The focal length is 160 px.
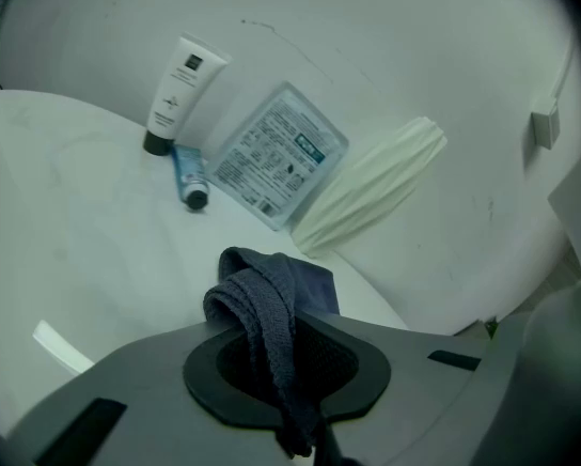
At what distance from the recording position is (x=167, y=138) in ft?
0.408

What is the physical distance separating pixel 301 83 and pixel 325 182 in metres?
0.123

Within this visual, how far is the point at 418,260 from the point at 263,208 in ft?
1.090

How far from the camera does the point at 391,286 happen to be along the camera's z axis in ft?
1.127

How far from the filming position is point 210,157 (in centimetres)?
17.7

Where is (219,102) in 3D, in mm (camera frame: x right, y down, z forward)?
(-85, -162, 156)

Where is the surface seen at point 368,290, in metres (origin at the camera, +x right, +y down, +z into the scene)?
(0.157, 0.114, 0.302)

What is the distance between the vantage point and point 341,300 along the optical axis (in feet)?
0.672

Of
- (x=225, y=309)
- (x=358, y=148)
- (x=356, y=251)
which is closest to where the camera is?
(x=225, y=309)

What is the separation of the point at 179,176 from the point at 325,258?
21.7cm

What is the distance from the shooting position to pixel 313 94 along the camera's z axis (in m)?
0.157

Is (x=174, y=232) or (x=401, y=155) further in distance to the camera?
(x=401, y=155)

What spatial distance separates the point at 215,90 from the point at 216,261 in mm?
204

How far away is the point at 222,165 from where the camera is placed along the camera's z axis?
0.542 ft

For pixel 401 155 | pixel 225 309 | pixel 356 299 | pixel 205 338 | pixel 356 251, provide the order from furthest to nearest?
1. pixel 356 251
2. pixel 356 299
3. pixel 401 155
4. pixel 225 309
5. pixel 205 338

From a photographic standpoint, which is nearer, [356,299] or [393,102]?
[393,102]

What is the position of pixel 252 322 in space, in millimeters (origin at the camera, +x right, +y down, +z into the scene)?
(-20, 50, 82)

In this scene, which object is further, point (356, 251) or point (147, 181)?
point (356, 251)

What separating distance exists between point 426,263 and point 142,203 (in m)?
0.472

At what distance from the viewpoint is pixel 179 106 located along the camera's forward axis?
10.7 cm

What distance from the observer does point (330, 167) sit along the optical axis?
0.626ft

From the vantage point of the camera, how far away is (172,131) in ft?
0.403

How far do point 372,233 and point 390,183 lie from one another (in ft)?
0.417
